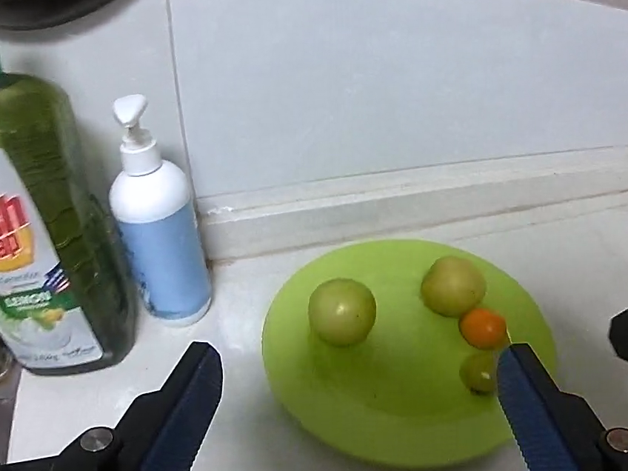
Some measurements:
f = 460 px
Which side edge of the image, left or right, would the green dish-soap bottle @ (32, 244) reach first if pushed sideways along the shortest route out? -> left
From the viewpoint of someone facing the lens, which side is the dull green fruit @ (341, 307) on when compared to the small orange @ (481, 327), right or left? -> right
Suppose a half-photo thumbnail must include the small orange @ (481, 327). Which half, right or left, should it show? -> right
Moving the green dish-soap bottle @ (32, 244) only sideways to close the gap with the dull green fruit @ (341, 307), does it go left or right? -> right
